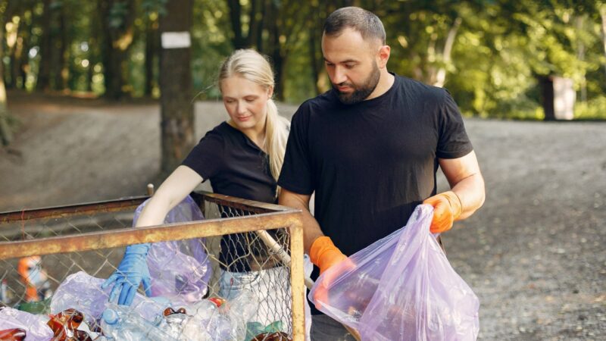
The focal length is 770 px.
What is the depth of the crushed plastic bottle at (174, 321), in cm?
236.1
